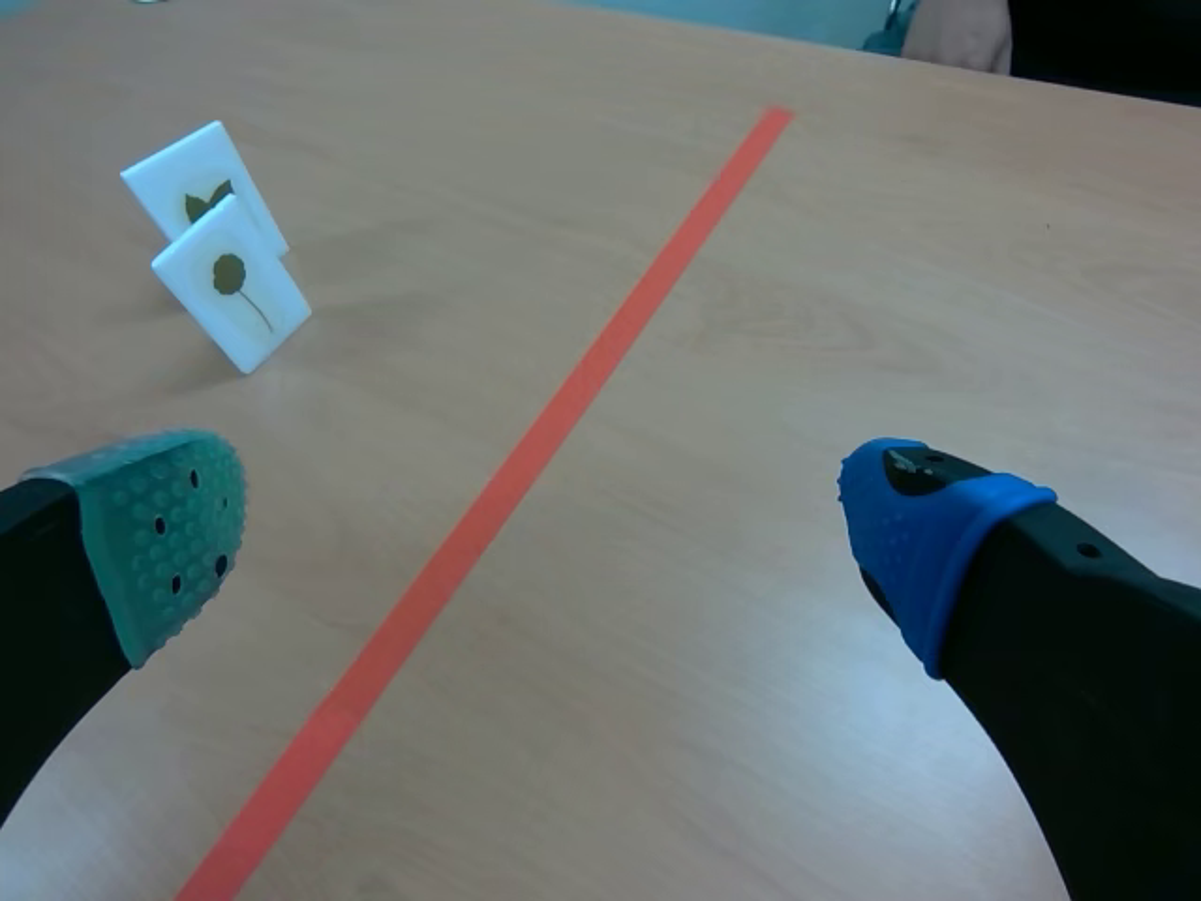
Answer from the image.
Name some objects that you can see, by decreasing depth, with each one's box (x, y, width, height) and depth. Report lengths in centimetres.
- white tile: [122, 122, 165, 133]; 41.6 cm
- white tile: [152, 193, 160, 181]; 38.8 cm
- red tape strip: [176, 107, 616, 794]; 28.2 cm

